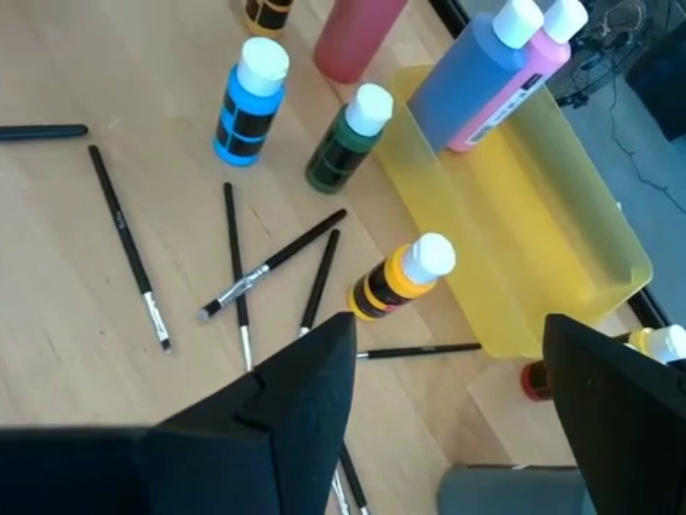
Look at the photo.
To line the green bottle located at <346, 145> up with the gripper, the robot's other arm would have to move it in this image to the right.
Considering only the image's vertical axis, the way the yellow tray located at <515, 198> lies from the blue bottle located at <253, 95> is down.
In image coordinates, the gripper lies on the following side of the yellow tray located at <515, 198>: left.
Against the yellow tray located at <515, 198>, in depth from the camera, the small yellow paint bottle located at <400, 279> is closer.
